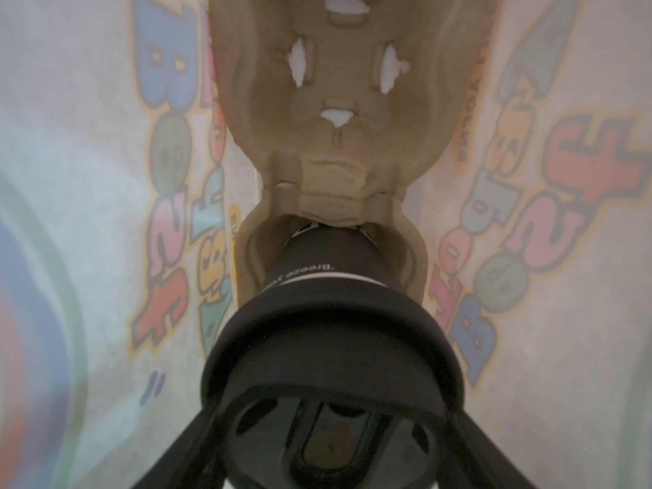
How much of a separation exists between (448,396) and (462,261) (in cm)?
10.5

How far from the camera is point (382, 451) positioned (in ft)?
0.235

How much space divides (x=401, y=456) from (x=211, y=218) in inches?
5.48

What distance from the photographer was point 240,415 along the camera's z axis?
0.223ft

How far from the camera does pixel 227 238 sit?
0.174 m

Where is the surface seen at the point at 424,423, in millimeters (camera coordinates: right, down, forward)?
(24, 40, 66)

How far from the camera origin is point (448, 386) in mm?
82

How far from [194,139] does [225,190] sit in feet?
0.107

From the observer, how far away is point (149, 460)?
14.0cm

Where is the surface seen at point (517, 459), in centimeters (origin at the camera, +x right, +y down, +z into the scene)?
(10.0, 10.4, 14.2)

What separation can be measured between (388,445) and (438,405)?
0.054 feet

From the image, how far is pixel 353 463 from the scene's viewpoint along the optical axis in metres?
0.073

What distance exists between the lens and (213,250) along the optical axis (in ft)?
0.537

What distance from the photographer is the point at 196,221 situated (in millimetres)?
150

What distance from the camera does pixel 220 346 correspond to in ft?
0.250

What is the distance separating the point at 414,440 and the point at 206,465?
5.4 centimetres

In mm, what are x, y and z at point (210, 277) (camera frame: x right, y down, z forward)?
(-69, 18, 164)
